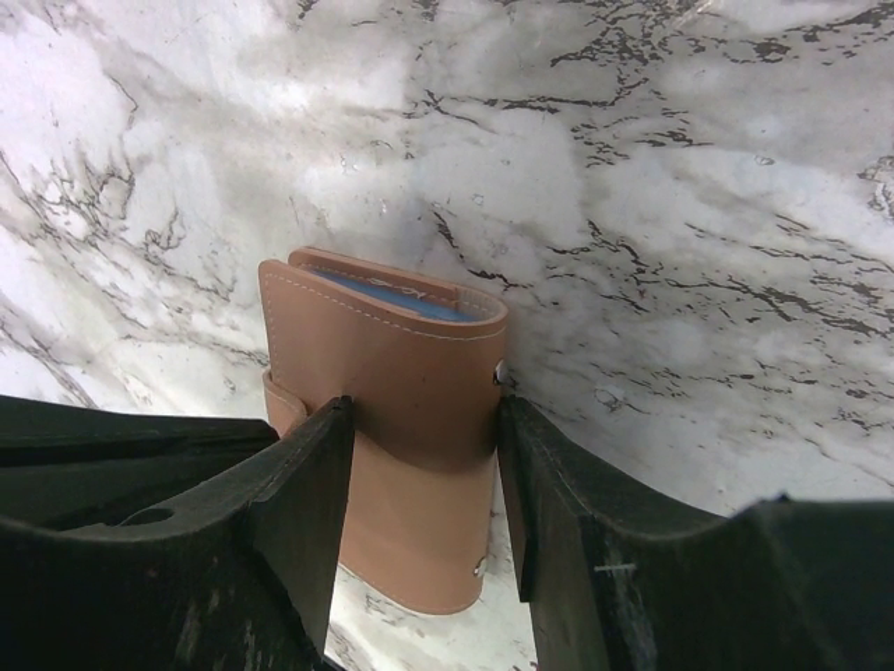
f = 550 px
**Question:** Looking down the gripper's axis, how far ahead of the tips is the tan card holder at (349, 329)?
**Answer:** 0.4 inches.

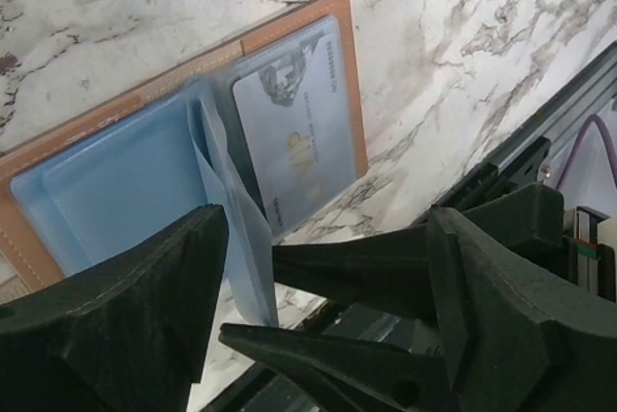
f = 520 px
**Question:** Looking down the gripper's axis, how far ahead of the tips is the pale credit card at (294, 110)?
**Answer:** 3.0 inches.

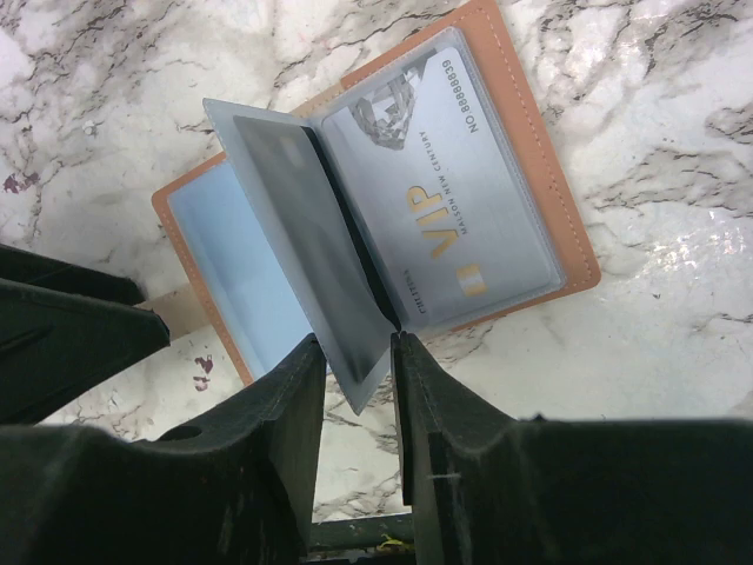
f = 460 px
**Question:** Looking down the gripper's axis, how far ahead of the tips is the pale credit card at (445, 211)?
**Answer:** 1.9 inches.

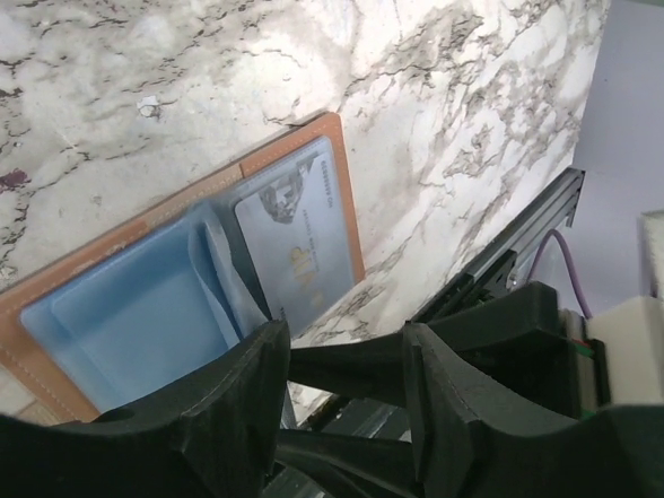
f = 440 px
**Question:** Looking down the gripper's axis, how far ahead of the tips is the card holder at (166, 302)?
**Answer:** 0.9 inches.

